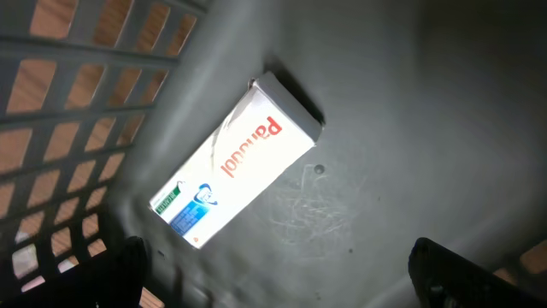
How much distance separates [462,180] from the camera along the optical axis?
0.542 feet

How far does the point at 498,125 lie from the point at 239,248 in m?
0.191

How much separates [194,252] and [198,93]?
13.2 centimetres

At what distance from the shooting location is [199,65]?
189 millimetres

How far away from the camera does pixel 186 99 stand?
0.198 metres

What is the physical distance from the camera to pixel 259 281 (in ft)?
0.740

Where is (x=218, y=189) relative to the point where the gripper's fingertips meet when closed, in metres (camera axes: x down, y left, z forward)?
(-0.010, 0.038, 0.091)

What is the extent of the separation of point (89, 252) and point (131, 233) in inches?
1.28

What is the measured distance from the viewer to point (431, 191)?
6.76 inches

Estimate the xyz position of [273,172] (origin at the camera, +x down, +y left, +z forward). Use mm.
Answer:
(11, 2, 173)

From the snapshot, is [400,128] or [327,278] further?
[327,278]

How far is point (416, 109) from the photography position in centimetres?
16.2

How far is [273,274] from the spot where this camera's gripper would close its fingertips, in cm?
13.9

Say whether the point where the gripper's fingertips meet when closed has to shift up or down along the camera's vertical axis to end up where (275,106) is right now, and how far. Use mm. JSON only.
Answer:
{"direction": "up", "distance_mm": 61}

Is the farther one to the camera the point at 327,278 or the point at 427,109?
the point at 327,278

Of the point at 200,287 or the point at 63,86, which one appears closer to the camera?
the point at 63,86

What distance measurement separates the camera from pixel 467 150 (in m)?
0.160

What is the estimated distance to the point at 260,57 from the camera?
7.04 inches

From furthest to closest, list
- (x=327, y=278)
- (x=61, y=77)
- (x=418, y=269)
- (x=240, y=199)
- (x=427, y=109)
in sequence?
(x=327, y=278) → (x=240, y=199) → (x=427, y=109) → (x=61, y=77) → (x=418, y=269)

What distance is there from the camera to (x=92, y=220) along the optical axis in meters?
0.227

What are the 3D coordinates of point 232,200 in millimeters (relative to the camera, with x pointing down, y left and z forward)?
(31, 29, 187)

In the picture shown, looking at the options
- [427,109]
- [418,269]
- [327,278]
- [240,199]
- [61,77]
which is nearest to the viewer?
[418,269]

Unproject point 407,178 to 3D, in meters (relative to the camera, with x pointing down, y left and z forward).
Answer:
(0.015, -0.083, 0.174)

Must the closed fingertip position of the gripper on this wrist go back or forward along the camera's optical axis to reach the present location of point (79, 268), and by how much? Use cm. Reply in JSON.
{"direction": "back", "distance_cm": 2.5}

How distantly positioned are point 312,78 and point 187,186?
11.0 centimetres

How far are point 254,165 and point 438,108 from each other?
0.114 m

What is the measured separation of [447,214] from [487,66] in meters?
0.089
